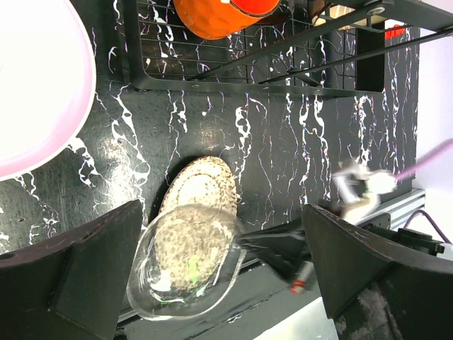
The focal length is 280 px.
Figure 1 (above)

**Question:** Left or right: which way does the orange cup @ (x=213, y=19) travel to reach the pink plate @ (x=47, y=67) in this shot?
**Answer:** Left

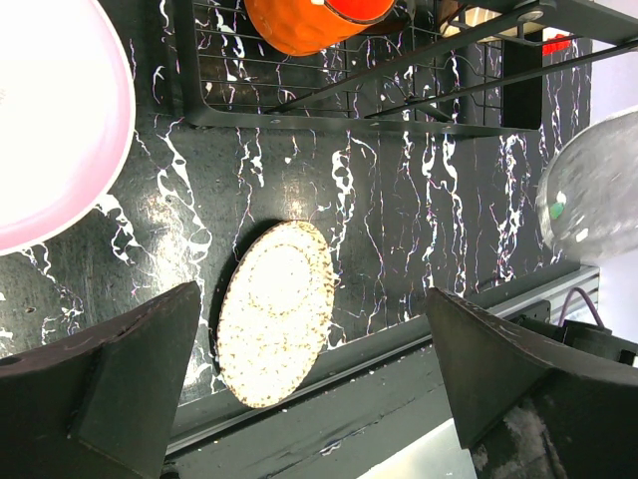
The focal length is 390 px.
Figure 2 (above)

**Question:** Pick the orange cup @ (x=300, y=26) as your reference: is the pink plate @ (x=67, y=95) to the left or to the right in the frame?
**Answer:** Left

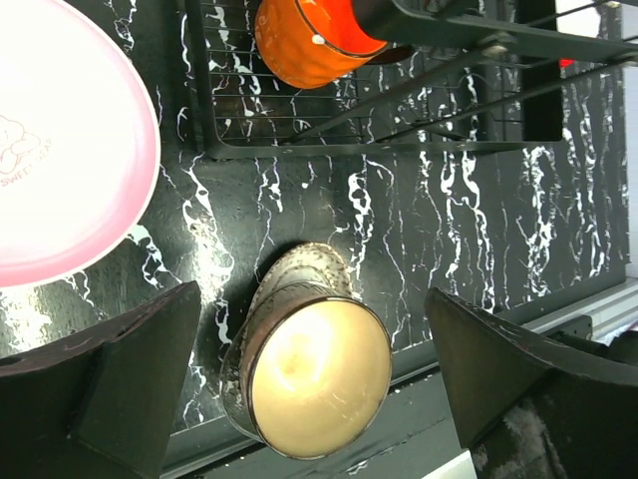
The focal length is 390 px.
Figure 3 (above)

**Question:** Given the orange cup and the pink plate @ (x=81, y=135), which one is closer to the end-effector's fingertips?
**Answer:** The orange cup

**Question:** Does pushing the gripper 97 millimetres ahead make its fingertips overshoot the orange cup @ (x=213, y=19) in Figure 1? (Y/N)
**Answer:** N

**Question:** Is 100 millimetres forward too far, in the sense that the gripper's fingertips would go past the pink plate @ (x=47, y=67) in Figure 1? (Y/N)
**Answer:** N

